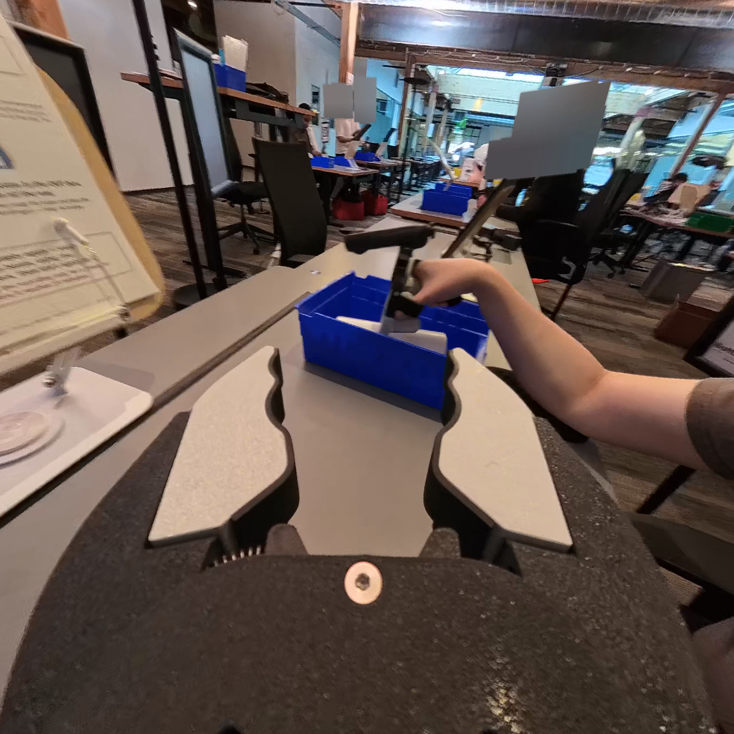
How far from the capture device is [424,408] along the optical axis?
18.54 inches

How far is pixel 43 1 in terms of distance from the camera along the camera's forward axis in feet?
5.754

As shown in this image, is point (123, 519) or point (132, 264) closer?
point (123, 519)

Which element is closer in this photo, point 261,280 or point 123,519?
point 123,519

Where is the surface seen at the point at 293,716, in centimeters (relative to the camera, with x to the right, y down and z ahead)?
(-0.9, 4.2, 3.7)

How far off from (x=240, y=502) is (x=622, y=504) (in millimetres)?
1630

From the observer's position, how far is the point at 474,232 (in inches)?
33.46

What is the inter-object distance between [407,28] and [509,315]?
21.884 ft

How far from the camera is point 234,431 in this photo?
0.270 feet

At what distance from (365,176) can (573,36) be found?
10.865 feet

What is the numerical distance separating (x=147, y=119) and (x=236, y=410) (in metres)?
6.048

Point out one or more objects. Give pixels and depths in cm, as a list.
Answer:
- sign (59,222): 28.0 cm

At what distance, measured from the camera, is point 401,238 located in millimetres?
436

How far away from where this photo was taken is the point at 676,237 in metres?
4.224

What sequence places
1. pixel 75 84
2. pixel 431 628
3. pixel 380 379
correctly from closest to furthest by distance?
pixel 431 628
pixel 380 379
pixel 75 84

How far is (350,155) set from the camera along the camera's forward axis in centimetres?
421.9

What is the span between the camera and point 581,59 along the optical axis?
4.276m

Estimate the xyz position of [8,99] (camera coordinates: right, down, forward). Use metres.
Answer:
(-0.295, -0.220, 0.254)
